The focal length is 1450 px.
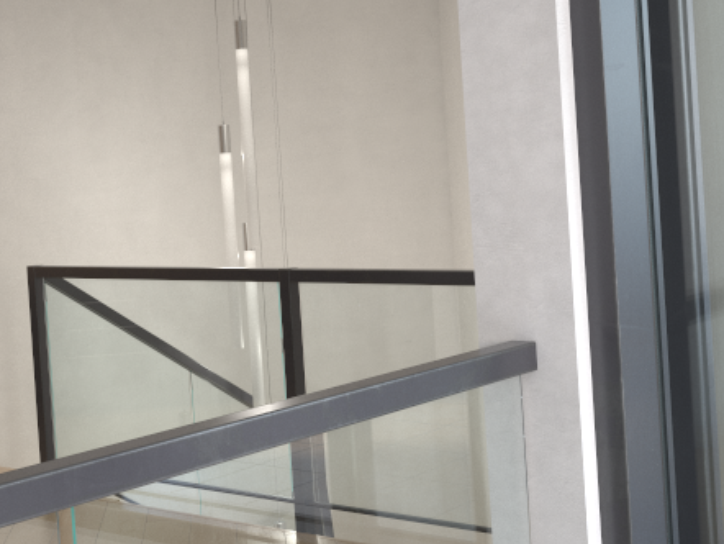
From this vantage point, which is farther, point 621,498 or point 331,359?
point 331,359

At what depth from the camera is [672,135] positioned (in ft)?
8.23

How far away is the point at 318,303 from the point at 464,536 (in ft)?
10.0

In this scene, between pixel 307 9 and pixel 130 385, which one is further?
pixel 307 9

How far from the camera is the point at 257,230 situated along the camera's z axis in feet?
23.2

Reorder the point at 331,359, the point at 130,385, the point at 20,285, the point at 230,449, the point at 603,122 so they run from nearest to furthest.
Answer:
the point at 230,449
the point at 603,122
the point at 331,359
the point at 130,385
the point at 20,285

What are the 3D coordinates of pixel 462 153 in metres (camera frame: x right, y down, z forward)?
(0.59, -0.69, 8.44)

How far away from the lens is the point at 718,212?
8.11ft

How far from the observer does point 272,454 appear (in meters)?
2.05

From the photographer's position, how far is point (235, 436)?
6.43 feet

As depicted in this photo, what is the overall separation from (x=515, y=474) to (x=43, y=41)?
573 centimetres

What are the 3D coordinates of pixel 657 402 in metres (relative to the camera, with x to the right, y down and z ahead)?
(0.52, 0.23, 2.58)

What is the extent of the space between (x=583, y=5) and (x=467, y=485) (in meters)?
0.83

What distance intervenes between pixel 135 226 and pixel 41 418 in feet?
6.28

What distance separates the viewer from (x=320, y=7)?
887cm

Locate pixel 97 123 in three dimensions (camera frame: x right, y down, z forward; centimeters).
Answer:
(-146, -82, 797)

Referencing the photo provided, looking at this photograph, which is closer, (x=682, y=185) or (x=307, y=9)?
(x=682, y=185)

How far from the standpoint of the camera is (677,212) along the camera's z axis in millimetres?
2520

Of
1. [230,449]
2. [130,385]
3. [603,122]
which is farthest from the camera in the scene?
[130,385]

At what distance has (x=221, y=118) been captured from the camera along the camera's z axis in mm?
8715

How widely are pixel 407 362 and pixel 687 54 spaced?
2.83 m

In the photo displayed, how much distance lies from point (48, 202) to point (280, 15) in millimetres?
2036

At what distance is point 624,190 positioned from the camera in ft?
8.17
